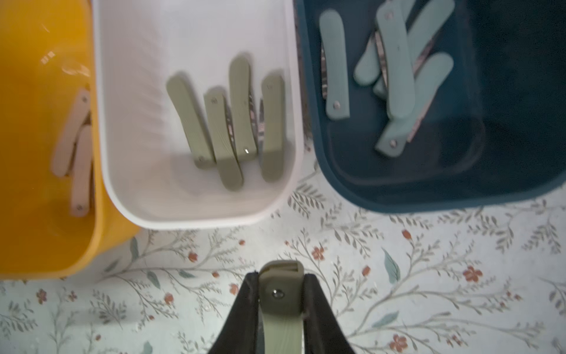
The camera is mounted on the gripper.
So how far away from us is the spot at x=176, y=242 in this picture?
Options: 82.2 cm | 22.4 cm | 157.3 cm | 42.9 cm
22.4 cm
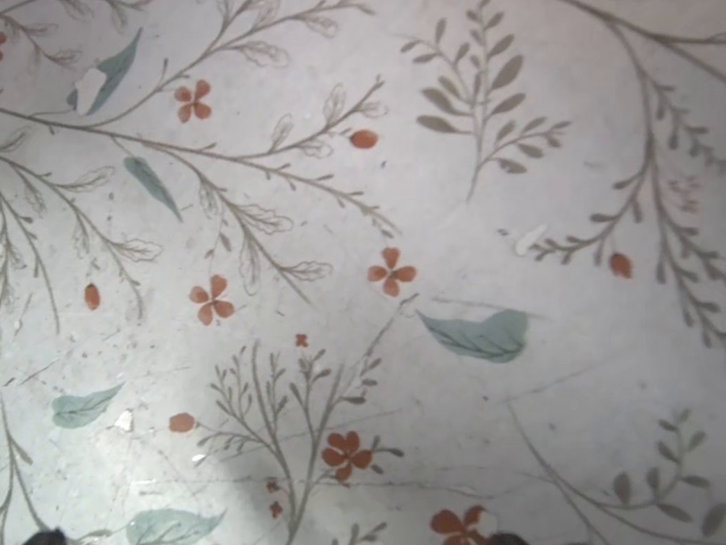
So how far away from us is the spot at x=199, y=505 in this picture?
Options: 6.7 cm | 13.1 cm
13.1 cm
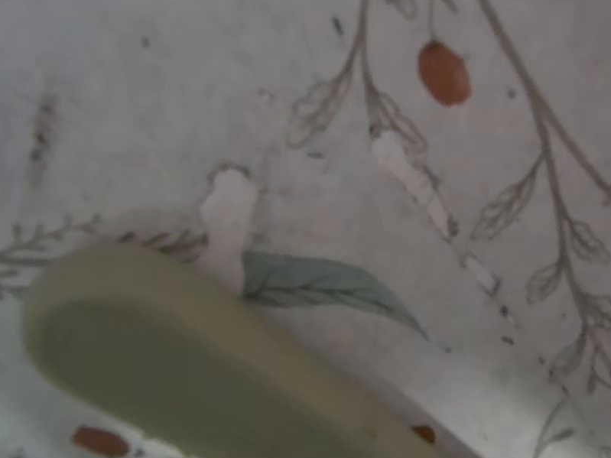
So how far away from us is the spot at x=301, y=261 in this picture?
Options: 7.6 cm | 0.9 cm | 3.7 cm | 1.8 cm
7.6 cm
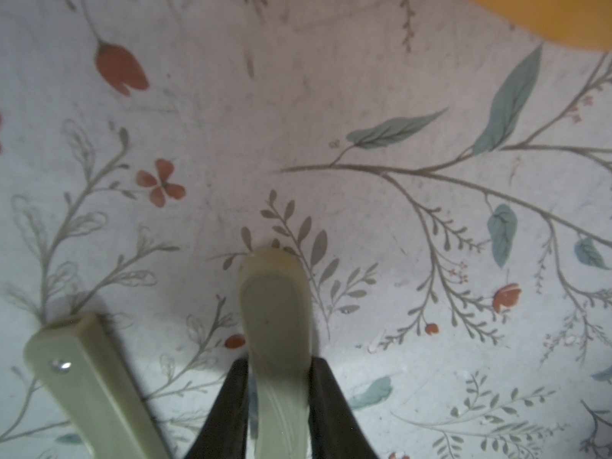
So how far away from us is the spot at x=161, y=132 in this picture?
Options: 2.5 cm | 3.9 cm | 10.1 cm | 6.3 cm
6.3 cm
